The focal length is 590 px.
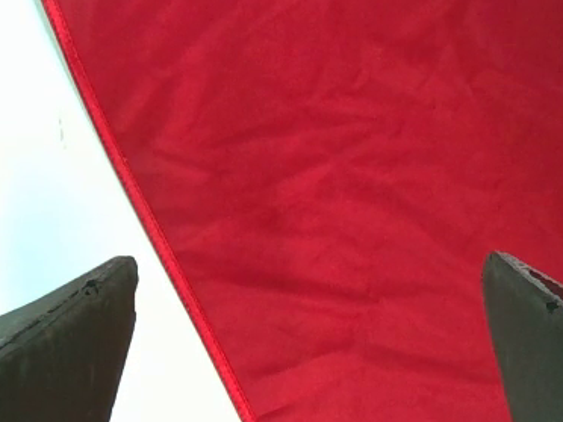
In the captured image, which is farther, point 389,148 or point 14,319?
point 389,148

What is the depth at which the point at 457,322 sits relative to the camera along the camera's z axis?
1.204ft

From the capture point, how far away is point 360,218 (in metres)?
0.366

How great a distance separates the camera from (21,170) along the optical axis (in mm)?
336

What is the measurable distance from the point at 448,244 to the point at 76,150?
0.762 ft

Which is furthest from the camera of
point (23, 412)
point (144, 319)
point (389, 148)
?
point (389, 148)

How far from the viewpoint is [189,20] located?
364 millimetres

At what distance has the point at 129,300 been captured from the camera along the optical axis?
0.481 ft

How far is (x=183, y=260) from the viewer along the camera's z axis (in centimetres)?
34.4

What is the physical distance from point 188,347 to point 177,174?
99 millimetres

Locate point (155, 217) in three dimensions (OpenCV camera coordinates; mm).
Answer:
(-72, 3, 345)

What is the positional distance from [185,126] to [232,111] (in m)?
0.030

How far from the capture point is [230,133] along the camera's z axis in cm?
35.9

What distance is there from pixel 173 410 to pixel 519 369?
9.83 inches

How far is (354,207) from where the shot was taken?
1.201 feet

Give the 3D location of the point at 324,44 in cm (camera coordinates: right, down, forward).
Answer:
(2.8, -10.7, 37.8)

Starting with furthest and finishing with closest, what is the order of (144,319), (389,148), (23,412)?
(389,148) → (144,319) → (23,412)

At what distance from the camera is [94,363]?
0.123 meters

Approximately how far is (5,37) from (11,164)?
0.245ft

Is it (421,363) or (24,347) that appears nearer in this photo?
(24,347)

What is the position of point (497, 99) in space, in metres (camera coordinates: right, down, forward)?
(0.147, -0.077, 0.394)

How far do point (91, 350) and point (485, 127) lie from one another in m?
0.331

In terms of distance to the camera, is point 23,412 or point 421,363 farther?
point 421,363
